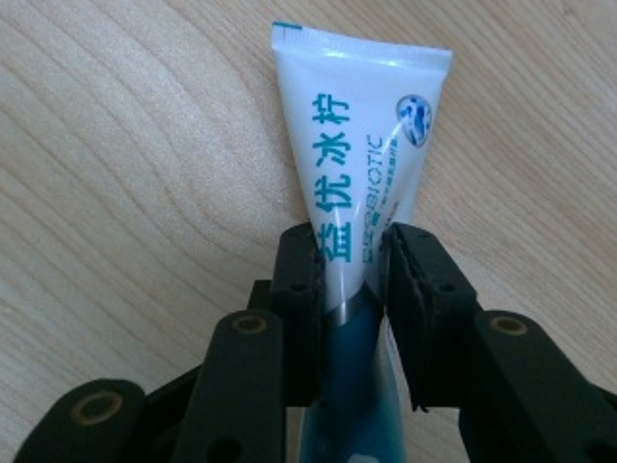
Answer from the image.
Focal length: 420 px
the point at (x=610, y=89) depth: 5 in
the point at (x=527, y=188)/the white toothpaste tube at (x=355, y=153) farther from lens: the point at (x=527, y=188)
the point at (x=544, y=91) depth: 5 in
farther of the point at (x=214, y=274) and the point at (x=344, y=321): the point at (x=214, y=274)
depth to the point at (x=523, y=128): 5 in
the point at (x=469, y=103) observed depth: 5 in
